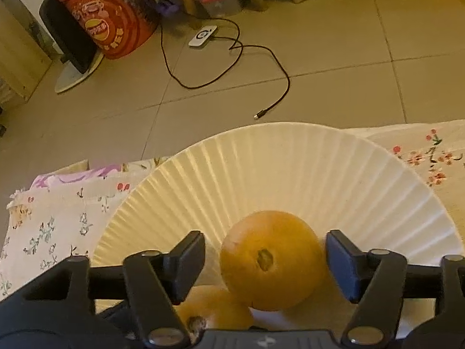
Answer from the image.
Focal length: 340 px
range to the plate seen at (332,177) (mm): 177
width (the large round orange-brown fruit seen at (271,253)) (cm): 5
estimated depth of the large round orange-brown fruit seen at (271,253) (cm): 15
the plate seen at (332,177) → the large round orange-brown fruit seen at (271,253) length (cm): 5
